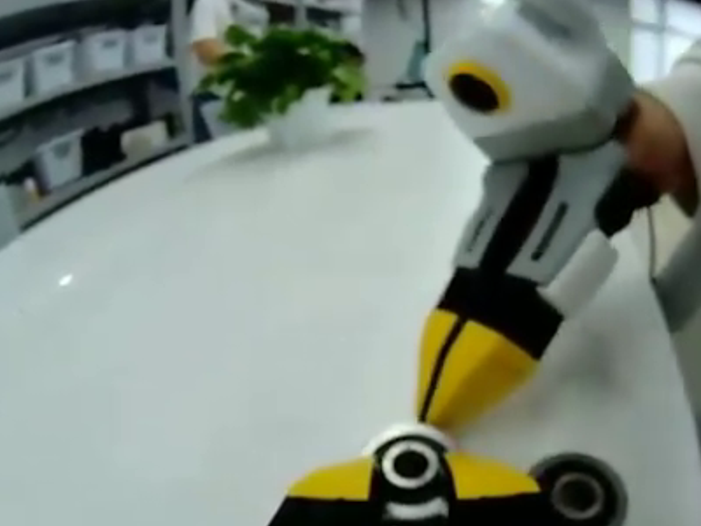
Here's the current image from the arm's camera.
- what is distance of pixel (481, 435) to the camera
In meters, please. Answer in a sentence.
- Pixel (481, 435) has a depth from the camera of 0.143 m.
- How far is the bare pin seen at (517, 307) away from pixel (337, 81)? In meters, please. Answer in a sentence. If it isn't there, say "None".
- None
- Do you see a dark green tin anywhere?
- no
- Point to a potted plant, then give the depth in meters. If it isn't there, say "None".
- (281, 62), 0.660 m
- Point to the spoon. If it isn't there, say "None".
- None
